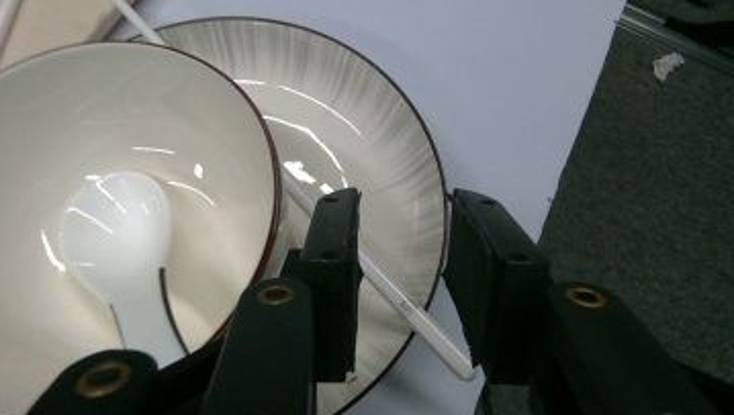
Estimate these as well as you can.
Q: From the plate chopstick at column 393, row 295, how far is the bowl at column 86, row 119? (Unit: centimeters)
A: It's about 13.0 centimeters.
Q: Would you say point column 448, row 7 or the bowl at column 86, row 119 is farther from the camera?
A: Point column 448, row 7 is farther.
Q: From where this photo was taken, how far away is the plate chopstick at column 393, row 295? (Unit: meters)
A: Around 0.173 meters.
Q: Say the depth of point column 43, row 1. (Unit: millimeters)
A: Its depth is about 240 millimeters.
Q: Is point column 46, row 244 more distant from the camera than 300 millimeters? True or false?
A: false
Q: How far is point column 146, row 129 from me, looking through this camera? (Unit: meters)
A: Around 0.167 meters.
